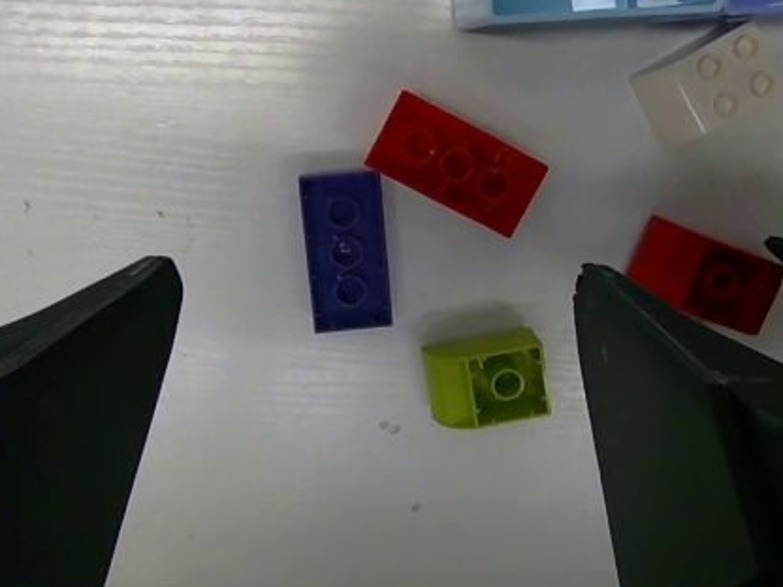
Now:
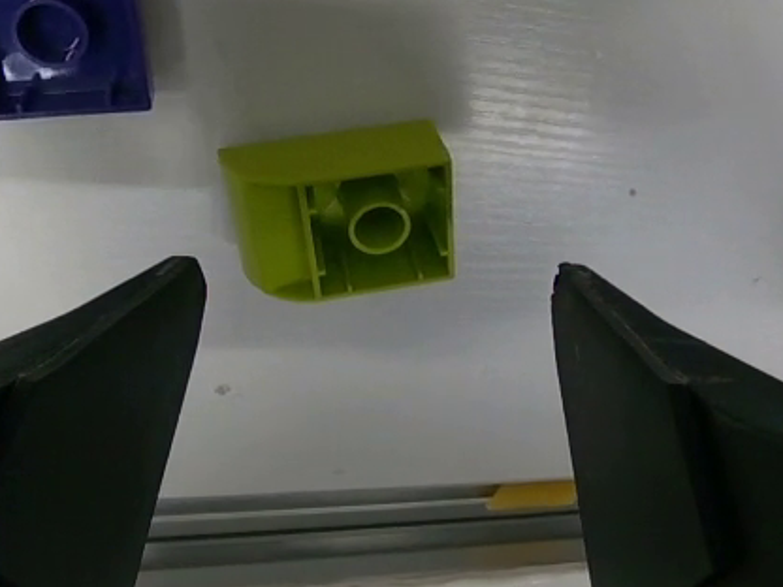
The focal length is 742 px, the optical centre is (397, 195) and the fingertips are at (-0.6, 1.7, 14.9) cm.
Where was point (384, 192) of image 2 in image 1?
[508, 365]
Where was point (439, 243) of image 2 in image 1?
[540, 393]
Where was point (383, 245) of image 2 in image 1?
[510, 394]
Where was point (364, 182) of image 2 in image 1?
[498, 359]
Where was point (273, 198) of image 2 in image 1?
[452, 368]
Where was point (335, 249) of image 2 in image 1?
[485, 398]
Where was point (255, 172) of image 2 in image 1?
[441, 356]
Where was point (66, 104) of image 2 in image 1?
[353, 323]
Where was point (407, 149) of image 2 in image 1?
[518, 340]
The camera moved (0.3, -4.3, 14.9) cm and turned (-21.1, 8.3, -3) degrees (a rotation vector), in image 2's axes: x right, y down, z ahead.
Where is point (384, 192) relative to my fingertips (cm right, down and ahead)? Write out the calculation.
In image 1: (508, 365)
Lens distortion: small
Corrected for the turn = (508, 365) rotated by (21.1, -8.3, 3) degrees = (396, 90)
Disparity in y = 90 - 192 = -102 px
Pixels from centre = 90 - 195 = -105 px
Depth = (focal length * move down - pixels from centre * move ahead) / disparity = (742 * (-4.3) - (-105) * 14.9) / (-102) = (-3190.6 - (-1564.5)) / (-102) = -1626.1 / (-102) = 15.9 cm
Right of the camera = (x - centre x) * depth / focal length = (384 - 397) * 15.9 / 742 = -0.3 cm
Down from the camera = (y - centre y) * depth / focal length = (192 - 195) * 15.9 / 742 = -0.1 cm
Offset = (right, down, depth) - fingertips = (-0.3, -0.1, 15.9) - (-0.6, 1.7, 14.9) = (0.3, -1.8, 1.0) cm
Between the fingers? no
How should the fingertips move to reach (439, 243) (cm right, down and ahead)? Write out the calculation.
In image 1: (540, 393)
Lens distortion: small
Corrected for the turn = (540, 393) rotated by (21.1, -8.3, 3) degrees = (424, 118)
Disparity in y = 118 - 243 = -125 px
Pixels from centre = 118 - 195 = -77 px
Depth = (focal length * move down - pixels from centre * move ahead) / disparity = (742 * (-4.3) - (-77) * 14.9) / (-125) = (-3190.6 - (-1147.3)) / (-125) = -2043.3 / (-125) = 16.3 cm
Right of the camera = (x - centre x) * depth / focal length = (439 - 397) * 16.3 / 742 = 0.9 cm
Down from the camera = (y - centre y) * depth / focal length = (243 - 195) * 16.3 / 742 = 1.1 cm
Offset = (right, down, depth) - fingertips = (0.9, 1.1, 16.3) - (-0.6, 1.7, 14.9) = (1.5, -0.6, 1.4) cm
Between the fingers? maybe
